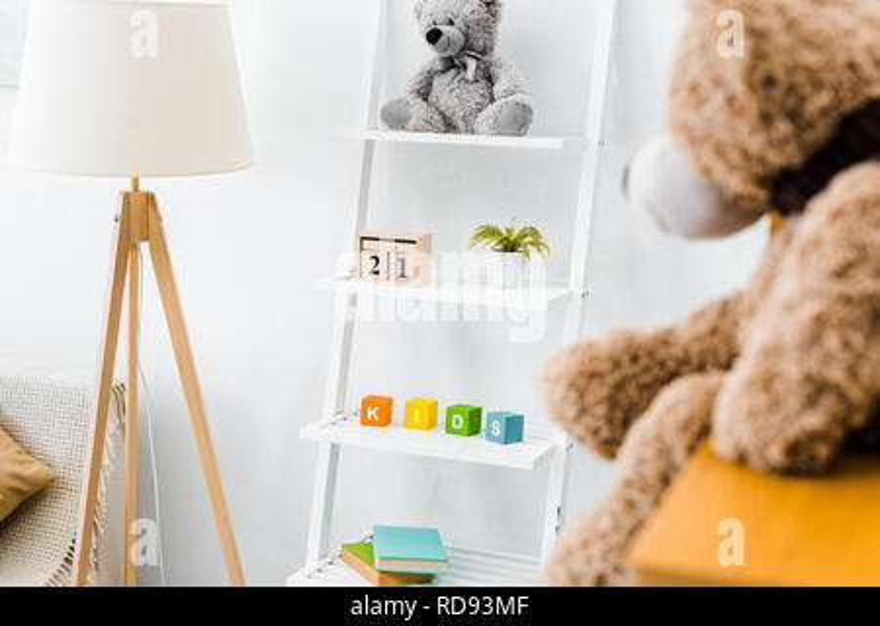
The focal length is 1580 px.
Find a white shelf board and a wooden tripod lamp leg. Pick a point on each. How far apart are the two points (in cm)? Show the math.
White shelf board: pixel (456, 294), depth ~ 327.2 cm
Wooden tripod lamp leg: pixel (192, 388), depth ~ 344.8 cm
Difference across the image ~ 61.1 cm
Depth difference = 344.8 - 327.2 = 17.6 cm
Total distance = sqrt(difference across the image**2 + depth difference**2) = sqrt(61.1**2 + 17.6**2) = 63.6 cm
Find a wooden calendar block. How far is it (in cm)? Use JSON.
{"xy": [396, 257], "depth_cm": 338.4}
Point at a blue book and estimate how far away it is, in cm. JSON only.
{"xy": [407, 550], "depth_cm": 340.3}
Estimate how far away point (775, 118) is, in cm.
201.0
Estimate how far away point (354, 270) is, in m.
3.51
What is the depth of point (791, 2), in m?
2.04
